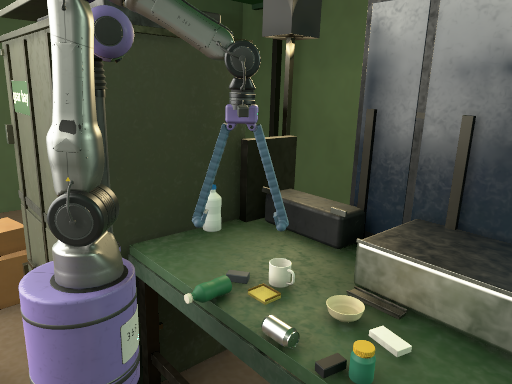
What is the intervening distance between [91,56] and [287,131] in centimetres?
184.9

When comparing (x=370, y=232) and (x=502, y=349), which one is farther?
(x=370, y=232)

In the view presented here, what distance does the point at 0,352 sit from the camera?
2478mm

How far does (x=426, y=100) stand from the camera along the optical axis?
1.747 metres

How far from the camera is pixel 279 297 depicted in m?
1.496

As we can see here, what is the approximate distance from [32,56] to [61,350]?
155.6 centimetres

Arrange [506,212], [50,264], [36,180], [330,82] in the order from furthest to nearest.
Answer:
[330,82] > [36,180] > [506,212] > [50,264]

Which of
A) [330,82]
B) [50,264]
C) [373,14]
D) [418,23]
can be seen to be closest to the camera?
[50,264]

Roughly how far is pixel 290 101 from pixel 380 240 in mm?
1372

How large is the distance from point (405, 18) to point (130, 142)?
4.431ft

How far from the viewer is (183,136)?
6.674 feet

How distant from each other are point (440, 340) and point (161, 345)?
1.504 metres

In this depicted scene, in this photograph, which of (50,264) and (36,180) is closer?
(50,264)

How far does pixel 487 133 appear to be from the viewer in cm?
157.9

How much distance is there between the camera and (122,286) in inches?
41.10

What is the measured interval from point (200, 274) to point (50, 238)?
1006 millimetres

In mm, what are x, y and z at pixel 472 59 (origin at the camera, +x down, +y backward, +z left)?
(-523, -1581, -854)

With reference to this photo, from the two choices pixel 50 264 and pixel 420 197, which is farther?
pixel 420 197

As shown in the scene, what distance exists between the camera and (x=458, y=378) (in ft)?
3.633

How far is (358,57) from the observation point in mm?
5324

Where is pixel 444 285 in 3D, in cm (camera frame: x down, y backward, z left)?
(30.8, -131.9, -62.0)

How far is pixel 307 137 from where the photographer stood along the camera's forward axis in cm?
619.3

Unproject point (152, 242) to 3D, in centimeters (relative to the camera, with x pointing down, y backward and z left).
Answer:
(25.2, -199.6, 51.6)
